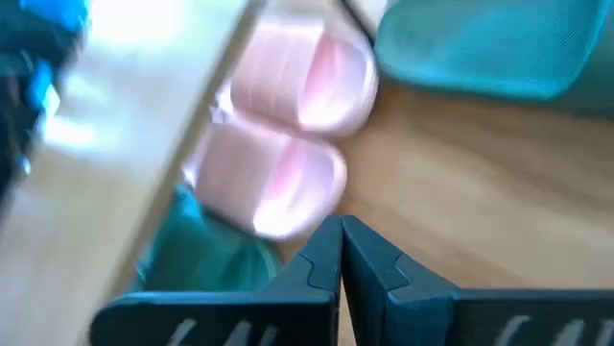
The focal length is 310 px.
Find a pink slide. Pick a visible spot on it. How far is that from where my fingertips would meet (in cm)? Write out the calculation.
Where the fingertips would meet: at (342, 227), depth ≈ 10.9 cm
Pink slide: at (267, 172), depth ≈ 27.0 cm
Forward = object depth − fingertip depth = 27.0 − 10.9 = 16.1 cm
Right of the fingertips ≈ -4.9 cm
Down from the fingertips ≈ -2.0 cm
Straight-line distance = √(forward² + right² + down²) = √(16.1² + (-4.9)² + (-2.0)²) = 16.9 cm
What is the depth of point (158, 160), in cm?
16.9
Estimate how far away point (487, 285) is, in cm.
20.4
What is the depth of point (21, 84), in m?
0.342
